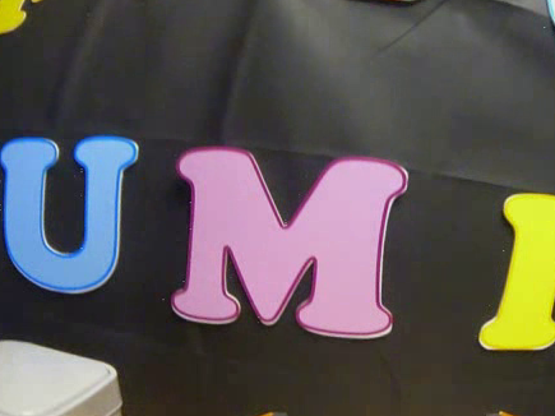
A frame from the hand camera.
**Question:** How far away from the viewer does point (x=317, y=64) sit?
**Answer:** 0.622m

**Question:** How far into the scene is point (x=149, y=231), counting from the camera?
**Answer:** 0.642m

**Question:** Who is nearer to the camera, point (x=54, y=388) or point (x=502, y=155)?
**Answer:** Point (x=54, y=388)

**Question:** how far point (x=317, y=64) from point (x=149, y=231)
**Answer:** 0.401m

